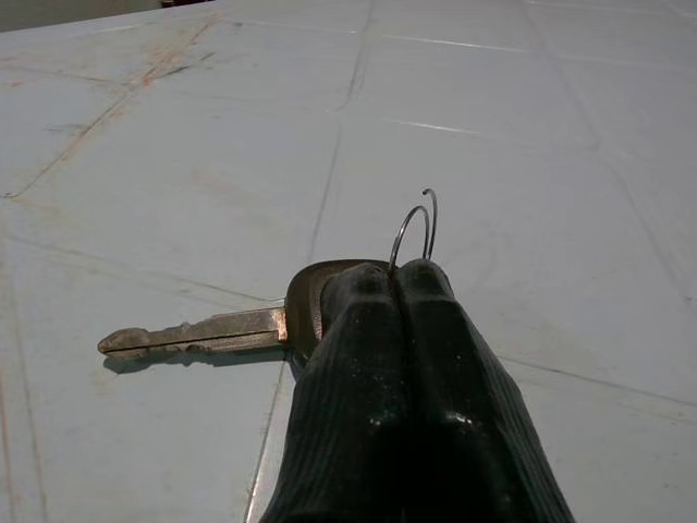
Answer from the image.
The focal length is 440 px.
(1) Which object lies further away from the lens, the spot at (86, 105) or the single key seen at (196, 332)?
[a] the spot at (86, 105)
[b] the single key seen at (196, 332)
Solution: [a]
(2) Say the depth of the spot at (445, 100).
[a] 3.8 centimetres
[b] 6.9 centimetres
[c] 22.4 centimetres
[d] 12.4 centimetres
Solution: [c]
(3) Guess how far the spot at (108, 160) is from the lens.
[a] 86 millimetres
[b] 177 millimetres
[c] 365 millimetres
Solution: [b]
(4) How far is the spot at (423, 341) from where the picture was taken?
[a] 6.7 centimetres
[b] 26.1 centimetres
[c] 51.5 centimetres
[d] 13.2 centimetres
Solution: [a]
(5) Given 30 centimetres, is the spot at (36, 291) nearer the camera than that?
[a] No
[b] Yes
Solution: [b]
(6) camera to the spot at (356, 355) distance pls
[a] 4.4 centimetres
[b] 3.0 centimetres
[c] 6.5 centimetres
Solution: [c]
